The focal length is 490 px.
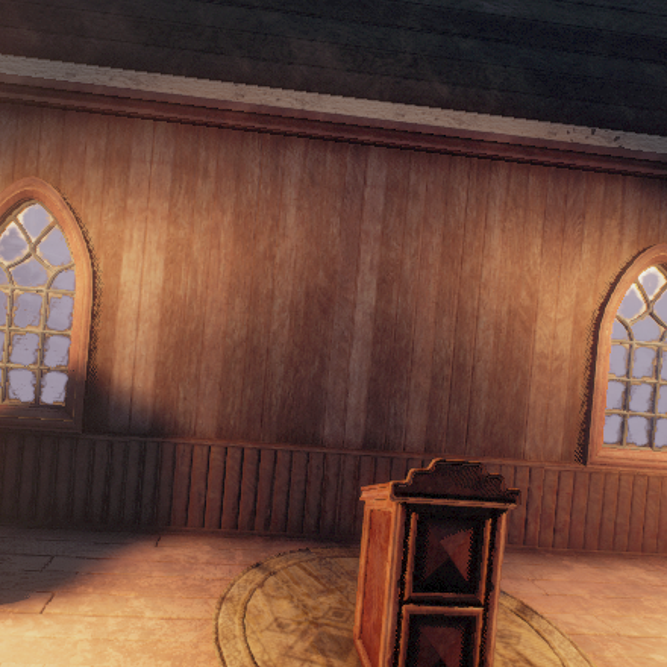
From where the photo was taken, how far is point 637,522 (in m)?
5.27

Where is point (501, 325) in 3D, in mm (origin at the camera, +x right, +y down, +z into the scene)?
(1588, -83, 4980)

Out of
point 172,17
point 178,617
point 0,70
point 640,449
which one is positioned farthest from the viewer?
point 640,449

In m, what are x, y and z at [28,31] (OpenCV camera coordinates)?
(-2.78, -2.74, 4.05)

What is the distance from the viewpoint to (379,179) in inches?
185

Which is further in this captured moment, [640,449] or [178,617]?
[640,449]

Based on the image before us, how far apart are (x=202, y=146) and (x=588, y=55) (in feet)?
12.9

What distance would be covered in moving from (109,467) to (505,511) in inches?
130

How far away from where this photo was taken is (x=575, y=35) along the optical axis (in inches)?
202

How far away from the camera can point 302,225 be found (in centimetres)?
456

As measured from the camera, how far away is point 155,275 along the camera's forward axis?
169 inches

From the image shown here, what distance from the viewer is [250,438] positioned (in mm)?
4498

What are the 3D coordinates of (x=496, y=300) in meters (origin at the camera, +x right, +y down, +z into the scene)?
(1.54, -0.32, 4.96)

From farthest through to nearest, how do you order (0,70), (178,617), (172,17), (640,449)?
(640,449) > (172,17) > (0,70) > (178,617)

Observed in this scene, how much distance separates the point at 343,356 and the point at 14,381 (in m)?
5.04

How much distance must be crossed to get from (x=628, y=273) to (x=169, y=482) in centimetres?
484

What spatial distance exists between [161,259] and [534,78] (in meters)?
4.05

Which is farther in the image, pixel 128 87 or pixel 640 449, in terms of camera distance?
pixel 640 449

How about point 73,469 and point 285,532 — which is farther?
point 285,532

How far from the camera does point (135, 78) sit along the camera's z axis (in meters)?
4.13

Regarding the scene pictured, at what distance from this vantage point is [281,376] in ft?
14.9

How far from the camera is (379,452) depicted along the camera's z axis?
473 centimetres

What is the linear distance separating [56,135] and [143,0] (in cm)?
149
